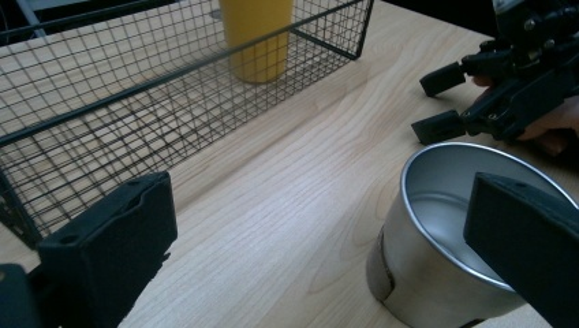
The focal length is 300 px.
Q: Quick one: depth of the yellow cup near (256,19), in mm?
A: 270 millimetres.
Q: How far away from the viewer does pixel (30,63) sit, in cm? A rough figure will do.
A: 34 centimetres.
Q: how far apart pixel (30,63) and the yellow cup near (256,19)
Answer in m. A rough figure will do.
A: 0.28 metres.
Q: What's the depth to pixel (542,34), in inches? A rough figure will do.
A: 8 inches.
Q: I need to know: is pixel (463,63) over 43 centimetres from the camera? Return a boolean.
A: False
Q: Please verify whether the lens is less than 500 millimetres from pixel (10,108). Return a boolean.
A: True
